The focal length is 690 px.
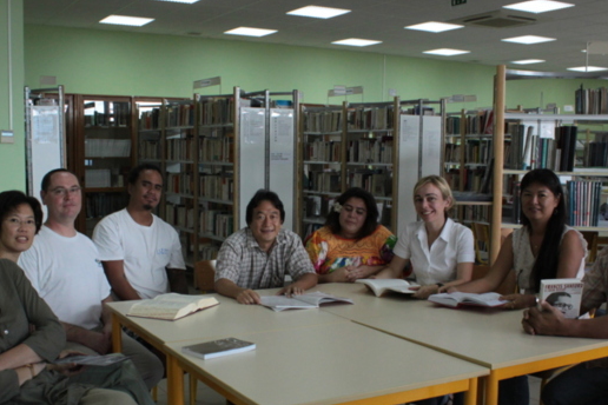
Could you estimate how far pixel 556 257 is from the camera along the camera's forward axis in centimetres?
326

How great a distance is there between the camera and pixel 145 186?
3.85 m

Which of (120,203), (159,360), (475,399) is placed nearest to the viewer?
(475,399)

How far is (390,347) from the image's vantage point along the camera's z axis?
2449 millimetres

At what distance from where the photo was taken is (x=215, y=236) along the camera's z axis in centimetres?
776

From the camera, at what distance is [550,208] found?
330 centimetres

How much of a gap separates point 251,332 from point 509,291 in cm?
163

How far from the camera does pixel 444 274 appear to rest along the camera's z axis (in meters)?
3.78

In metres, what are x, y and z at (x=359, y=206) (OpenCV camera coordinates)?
(0.32, 0.03, 3.98)

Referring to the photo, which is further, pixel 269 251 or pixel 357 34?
pixel 357 34

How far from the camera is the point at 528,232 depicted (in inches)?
136

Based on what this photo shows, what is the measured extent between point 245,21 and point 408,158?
3.96 meters

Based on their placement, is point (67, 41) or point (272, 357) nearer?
point (272, 357)

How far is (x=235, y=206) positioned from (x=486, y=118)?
3.94 meters

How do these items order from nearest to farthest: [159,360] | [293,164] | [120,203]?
[159,360]
[293,164]
[120,203]

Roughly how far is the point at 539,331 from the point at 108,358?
64.9 inches

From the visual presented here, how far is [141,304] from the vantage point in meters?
3.01

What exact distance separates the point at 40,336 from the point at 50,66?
883 centimetres

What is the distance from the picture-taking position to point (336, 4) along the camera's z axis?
899cm

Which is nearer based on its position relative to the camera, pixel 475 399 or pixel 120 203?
pixel 475 399

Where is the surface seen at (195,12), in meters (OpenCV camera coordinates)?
(-1.49, -2.59, 9.42)

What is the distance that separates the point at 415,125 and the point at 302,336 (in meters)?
5.22

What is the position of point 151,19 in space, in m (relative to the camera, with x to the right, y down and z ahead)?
(-2.20, -2.63, 9.95)
